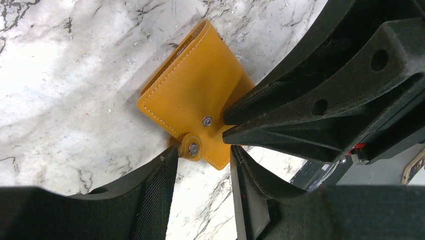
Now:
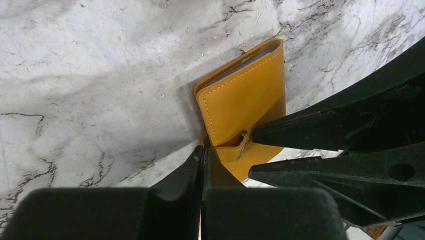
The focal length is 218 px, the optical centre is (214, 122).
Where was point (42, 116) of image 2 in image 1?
[13, 157]
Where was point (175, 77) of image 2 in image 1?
[113, 91]
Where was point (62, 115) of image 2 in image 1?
[28, 152]
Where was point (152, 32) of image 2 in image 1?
[71, 63]
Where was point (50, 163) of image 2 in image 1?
hidden
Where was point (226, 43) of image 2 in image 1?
[150, 44]
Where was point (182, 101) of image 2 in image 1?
[131, 108]
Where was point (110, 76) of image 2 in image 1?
[52, 111]
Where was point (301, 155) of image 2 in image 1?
hidden
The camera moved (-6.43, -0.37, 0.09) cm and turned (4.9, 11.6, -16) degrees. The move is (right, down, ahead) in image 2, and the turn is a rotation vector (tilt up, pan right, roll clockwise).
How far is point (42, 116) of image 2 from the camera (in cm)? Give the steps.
Match in image 1: (13, 157)
Lens distortion: small
Corrected for the turn = (13, 157) rotated by (-4.9, -11.6, 16) degrees = (-97, 108)
Disparity in x = -97 − 42 = -139 px
Pixels from centre = -97 − 214 = -311 px
Depth = (focal length × move right − pixels from centre × move ahead) / disparity = (218 × (-6.43) − (-311) × 0.09) / (-139) = (-1401.74 − (-27.99)) / (-139) = -1373.75 / (-139) = 9.9 cm
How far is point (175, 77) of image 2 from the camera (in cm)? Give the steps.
Match in image 1: (113, 91)
Lens distortion: small
Corrected for the turn = (113, 91) rotated by (-4.9, -11.6, 16) degrees = (68, 71)
Disparity in x = 68 − 175 = -107 px
Pixels from centre = 68 − 214 = -146 px
Depth = (focal length × move right − pixels from centre × move ahead) / disparity = (218 × (-6.43) − (-146) × 0.09) / (-107) = (-1401.74 − (-13.14)) / (-107) = -1388.6 / (-107) = 13.0 cm
